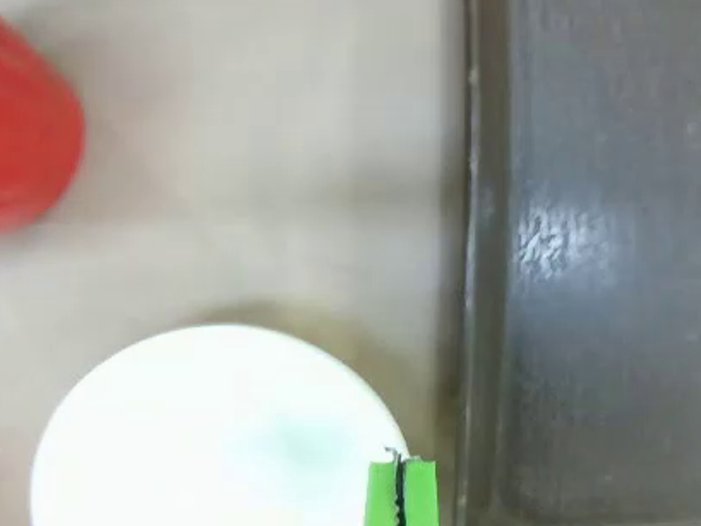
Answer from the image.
The camera sees pixel (362, 437) at a depth of 194 millimetres.
Pixel (263, 324) lies at roughly 216 millimetres from the camera.
The range from the camera to pixel (218, 374) is 193 millimetres.
Seen from the camera, pixel (410, 376) lies at a depth of 214 millimetres.
The camera sees pixel (617, 439) at a depth of 210 millimetres.
